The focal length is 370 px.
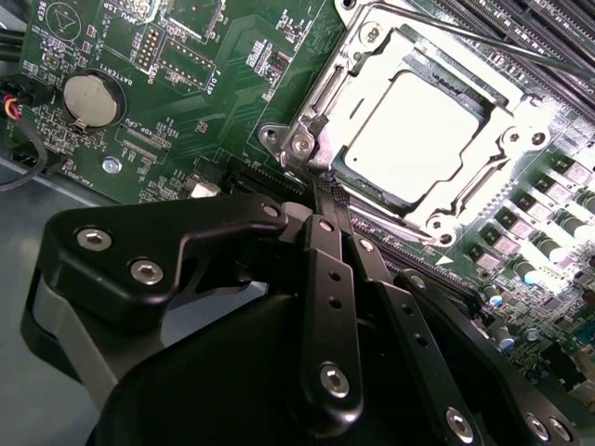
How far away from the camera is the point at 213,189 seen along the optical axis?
14.5cm

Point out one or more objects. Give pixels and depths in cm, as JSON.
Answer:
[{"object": "cpu cover", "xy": [327, 88], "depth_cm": 13.5}]

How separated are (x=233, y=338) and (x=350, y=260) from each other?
2.28 inches

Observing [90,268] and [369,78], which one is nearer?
[90,268]

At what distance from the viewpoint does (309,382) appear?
0.205ft

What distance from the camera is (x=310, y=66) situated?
138 mm

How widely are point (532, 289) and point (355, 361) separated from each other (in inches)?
6.25

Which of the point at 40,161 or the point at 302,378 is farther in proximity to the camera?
the point at 40,161

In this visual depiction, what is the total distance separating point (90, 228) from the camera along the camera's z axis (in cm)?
7.6

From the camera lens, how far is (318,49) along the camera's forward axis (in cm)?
13.5

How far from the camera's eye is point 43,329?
76 mm

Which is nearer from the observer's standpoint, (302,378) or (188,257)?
(302,378)

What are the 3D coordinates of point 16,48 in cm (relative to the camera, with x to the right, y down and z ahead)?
(-11.2, -6.9, 14.6)

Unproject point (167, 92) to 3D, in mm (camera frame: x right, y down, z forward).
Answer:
(-50, -50, 143)

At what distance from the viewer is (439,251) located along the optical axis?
176mm

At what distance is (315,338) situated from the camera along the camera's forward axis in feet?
0.235

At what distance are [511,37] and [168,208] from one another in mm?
131

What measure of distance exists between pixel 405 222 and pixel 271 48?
0.090 m
